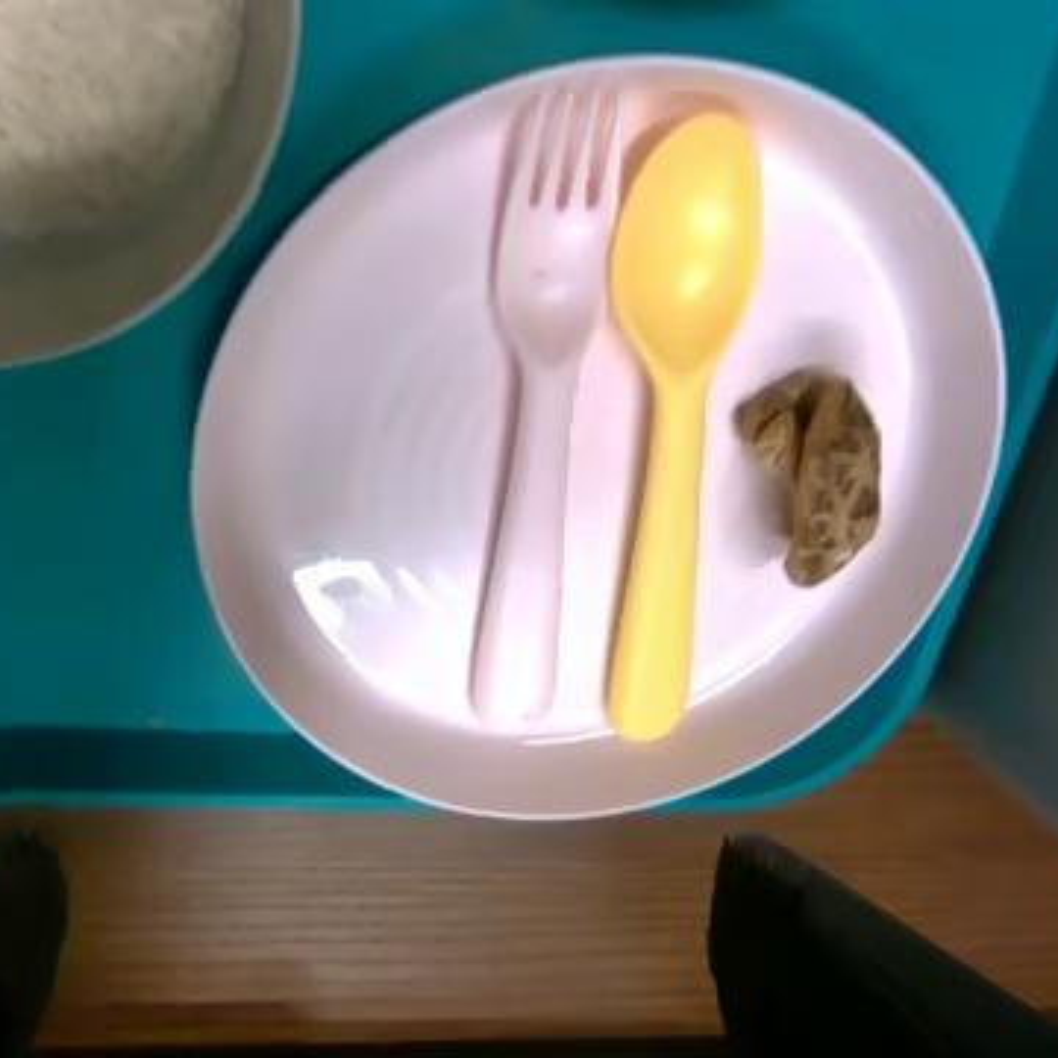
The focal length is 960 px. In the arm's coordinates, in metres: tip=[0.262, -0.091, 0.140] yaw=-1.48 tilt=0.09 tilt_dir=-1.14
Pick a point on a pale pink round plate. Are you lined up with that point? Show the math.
Pale pink round plate: pixel (389, 501)
Spot straight below the gripper: (338, 427)
Gap right in the image: about 0.012 m
Gap up in the image: about -0.019 m
Image right, in the arm's axes = (cos(yaw), sin(yaw)) = (cos(-1.48), sin(-1.48)) = (0.091, -0.996)
Image up, in the arm's axes = (-sin(yaw), cos(yaw)) = (0.996, 0.091)
Move = gap right * image right + gap up * image up = 0.012 * (0.091, -0.996) + (-0.019) * (0.996, 0.091) = (-0.018, -0.014) m
Goal = tip + move = (0.262, -0.091) + (-0.018, -0.014) = (0.244, -0.105) m
Distance to move = sqrt((-0.018)^2 + (-0.014)^2) = 0.023 m
Lined up (within 0.02 m)? 0.023 >= 0.02, so no
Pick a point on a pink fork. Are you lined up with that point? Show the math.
Pink fork: pixel (536, 412)
Spot straight below the gripper: (338, 427)
Gap right in the image: about 0.046 m
Gap up in the image: about 0.003 m
Image right, in the arm's axes = (cos(yaw), sin(yaw)) = (cos(-1.48), sin(-1.48)) = (0.091, -0.996)
Image up, in the arm's axes = (-sin(yaw), cos(yaw)) = (0.996, 0.091)
Move = gap right * image right + gap up * image up = 0.046 * (0.091, -0.996) + 0.003 * (0.996, 0.091) = (0.007, -0.046) m
Goal = tip + move = (0.262, -0.091) + (0.007, -0.046) = (0.269, -0.137) m
Distance to move = sqrt(0.007^2 + (-0.046)^2) = 0.047 m
Lined up (within 0.02 m)? 0.047 >= 0.02, so no
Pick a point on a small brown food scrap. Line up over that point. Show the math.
Small brown food scrap: pixel (818, 471)
Spot straight below the gripper: (338, 427)
Gap right in the image: about 0.108 m
Gap up in the image: about -0.006 m
Image right, in the arm's axes = (cos(yaw), sin(yaw)) = (cos(-1.48), sin(-1.48)) = (0.091, -0.996)
Image up, in the arm's axes = (-sin(yaw), cos(yaw)) = (0.996, 0.091)
Move = gap right * image right + gap up * image up = 0.108 * (0.091, -0.996) + (-0.006) * (0.996, 0.091) = (0.004, -0.108) m
Goal = tip + move = (0.262, -0.091) + (0.004, -0.108) = (0.266, -0.199) m
Distance to move = sqrt(0.004^2 + (-0.108)^2) = 0.108 m
Already lined up (within 0.02 m)? 0.108 >= 0.02, so no
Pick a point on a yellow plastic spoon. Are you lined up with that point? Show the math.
Yellow plastic spoon: pixel (680, 383)
Spot straight below the gripper: (338, 427)
Gap right in the image: about 0.078 m
Gap up in the image: about 0.011 m
Image right, in the arm's axes = (cos(yaw), sin(yaw)) = (cos(-1.48), sin(-1.48)) = (0.091, -0.996)
Image up, in the arm's axes = (-sin(yaw), cos(yaw)) = (0.996, 0.091)
Move = gap right * image right + gap up * image up = 0.078 * (0.091, -0.996) + 0.011 * (0.996, 0.091) = (0.018, -0.077) m
Goal = tip + move = (0.262, -0.091) + (0.018, -0.077) = (0.280, -0.168) m
Distance to move = sqrt(0.018^2 + (-0.077)^2) = 0.079 m
Lined up (within 0.02 m)? 0.079 >= 0.02, so no
